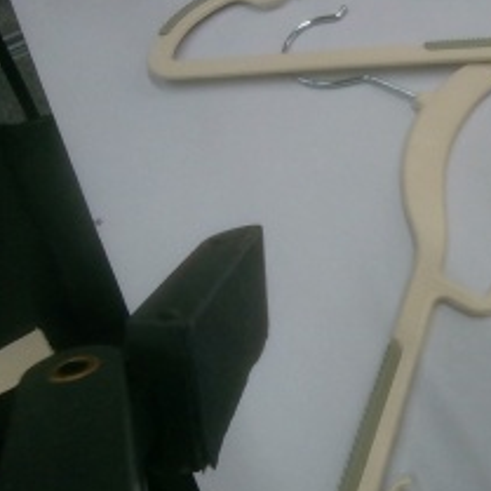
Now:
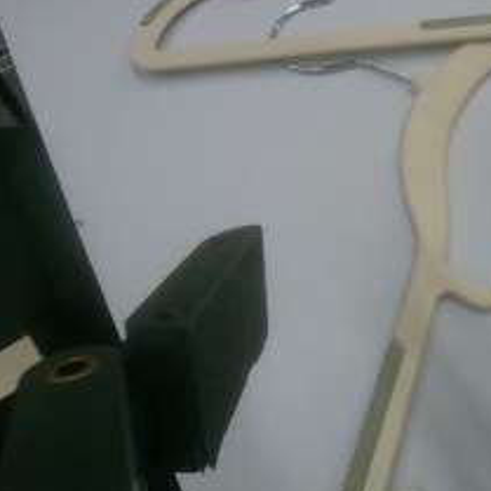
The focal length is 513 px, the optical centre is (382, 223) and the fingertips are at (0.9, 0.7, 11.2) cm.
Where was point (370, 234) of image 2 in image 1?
[372, 241]
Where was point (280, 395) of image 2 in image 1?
[284, 390]
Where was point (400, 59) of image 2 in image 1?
[404, 77]
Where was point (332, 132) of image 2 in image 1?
[338, 144]
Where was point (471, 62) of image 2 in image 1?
[471, 82]
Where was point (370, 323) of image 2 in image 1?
[369, 324]
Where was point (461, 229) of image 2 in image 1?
[457, 238]
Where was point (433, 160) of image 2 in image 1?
[433, 173]
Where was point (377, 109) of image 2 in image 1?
[380, 123]
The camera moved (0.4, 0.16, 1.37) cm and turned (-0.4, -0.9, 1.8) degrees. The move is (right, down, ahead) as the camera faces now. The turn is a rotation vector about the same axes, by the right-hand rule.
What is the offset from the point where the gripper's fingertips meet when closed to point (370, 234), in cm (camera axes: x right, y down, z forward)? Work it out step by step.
Same point in image 1: (372, 241)
Lens distortion: small, but the point shifts too little to triangulate reliably
Depth ≈ 19.1 cm
Right of the camera = (x - centre x) × depth / focal length = (370 - 382) × 19.1 / 513 = -0.4 cm
Down from the camera = (y - centre y) × depth / focal length = (234 - 223) × 19.1 / 513 = 0.4 cm
From the fingertips = (right, down, depth) - fingertips = (-0.4, 0.4, 19.1) - (0.9, 0.7, 11.2) = (-1.3, -0.3, 7.9) cm
If I closed now, would that point be between the fingertips? no
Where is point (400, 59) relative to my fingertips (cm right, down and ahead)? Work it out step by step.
Same point in image 1: (404, 77)
Lens distortion: small
Without the rotation = (404, 77) rotated by (0.4, 0.9, -1.8) degrees = (407, 72)
Parallax in y = 72 - 59 = 13 px
Pixels from centre = 72 - 223 = -151 px
Depth = (focal length × move down - pixels from centre × move ahead) / parallax = (513 × 0.16 - (-151) × 1.37) / 13 = (82.08 - (-206.87)) / 13 = 288.95 / 13 = 22.2 cm
Right of the camera = (x - centre x) × depth / focal length = (400 - 382) × 22.2 / 513 = 0.8 cm
Down from the camera = (y - centre y) × depth / focal length = (59 - 223) × 22.2 / 513 = -7.1 cm
From the fingertips = (right, down, depth) - fingertips = (0.8, -7.1, 22.2) - (0.9, 0.7, 11.2) = (-0.1, -7.8, 11.0) cm
If I closed now, would that point be between the fingertips? no
